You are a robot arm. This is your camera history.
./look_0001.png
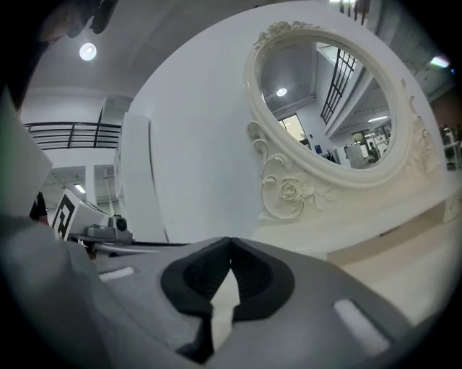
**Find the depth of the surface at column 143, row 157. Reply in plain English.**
Around 76.1 cm.

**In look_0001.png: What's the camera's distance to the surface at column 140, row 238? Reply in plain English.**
Roughly 59.2 cm from the viewpoint.

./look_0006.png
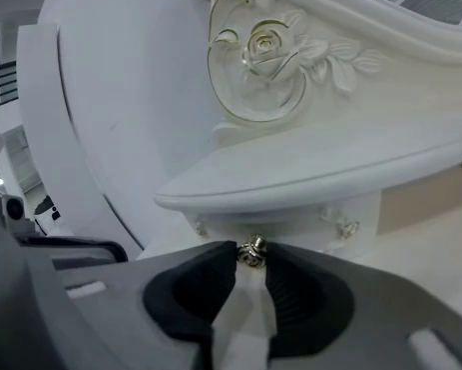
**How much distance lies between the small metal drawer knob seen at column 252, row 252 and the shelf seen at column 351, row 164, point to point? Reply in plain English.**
I'd say 8.8 cm.

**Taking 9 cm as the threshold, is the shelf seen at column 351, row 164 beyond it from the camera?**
no

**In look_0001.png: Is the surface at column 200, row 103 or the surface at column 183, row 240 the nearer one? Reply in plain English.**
The surface at column 200, row 103, it seems.

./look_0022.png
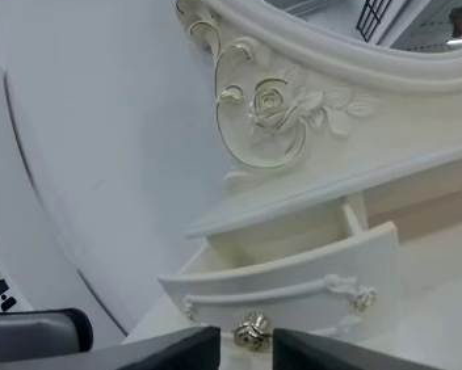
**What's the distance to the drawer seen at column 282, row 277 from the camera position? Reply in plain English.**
Somewhere near 9.0 cm.

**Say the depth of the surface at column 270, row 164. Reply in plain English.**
About 28.2 cm.

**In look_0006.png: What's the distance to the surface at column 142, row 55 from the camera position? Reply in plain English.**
23.3 cm.

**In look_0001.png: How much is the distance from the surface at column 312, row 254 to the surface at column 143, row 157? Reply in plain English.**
Close to 113.2 cm.

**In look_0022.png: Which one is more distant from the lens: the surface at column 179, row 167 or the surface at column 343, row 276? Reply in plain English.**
The surface at column 179, row 167 is further away.

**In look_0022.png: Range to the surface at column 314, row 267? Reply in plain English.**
8.5 cm, roughly.

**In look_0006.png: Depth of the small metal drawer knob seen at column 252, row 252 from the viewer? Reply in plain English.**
The camera is 10.6 cm from the small metal drawer knob seen at column 252, row 252.

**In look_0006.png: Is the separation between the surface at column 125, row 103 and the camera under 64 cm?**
yes

